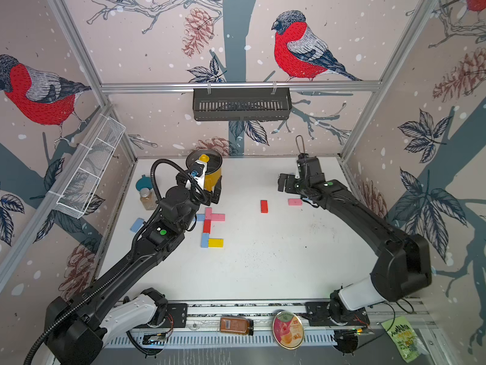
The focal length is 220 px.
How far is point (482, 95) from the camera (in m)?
0.547
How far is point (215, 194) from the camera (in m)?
0.652
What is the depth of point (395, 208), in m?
0.877
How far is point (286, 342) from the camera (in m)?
0.669
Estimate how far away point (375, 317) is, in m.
0.750
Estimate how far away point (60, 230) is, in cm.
75.5
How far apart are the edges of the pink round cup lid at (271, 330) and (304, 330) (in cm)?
10.2
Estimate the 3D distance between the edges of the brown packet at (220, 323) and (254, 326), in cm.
10.7
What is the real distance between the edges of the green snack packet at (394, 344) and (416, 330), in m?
0.088
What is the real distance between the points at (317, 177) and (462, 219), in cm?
40.0
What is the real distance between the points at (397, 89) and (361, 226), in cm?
75.9
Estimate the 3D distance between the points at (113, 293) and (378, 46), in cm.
115.9
